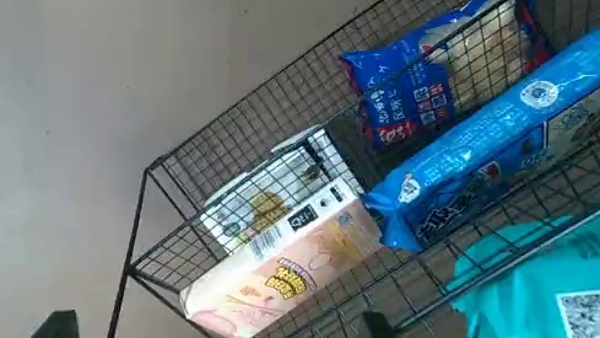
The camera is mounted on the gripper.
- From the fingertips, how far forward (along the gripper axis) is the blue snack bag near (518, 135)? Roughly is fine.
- ~17 centimetres
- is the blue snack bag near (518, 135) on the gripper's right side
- yes
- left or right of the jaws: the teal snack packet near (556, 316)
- right
